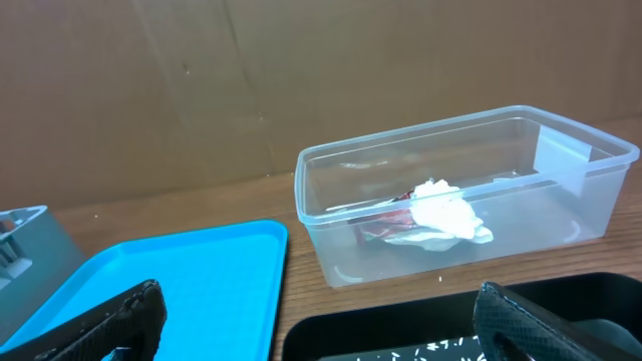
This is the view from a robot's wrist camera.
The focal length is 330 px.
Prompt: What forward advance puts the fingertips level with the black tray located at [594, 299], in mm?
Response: It's 120 mm.

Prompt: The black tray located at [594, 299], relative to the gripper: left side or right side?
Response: My answer: right.

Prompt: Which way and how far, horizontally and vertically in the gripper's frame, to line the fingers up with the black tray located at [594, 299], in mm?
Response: Go 215 mm right and 119 mm down.

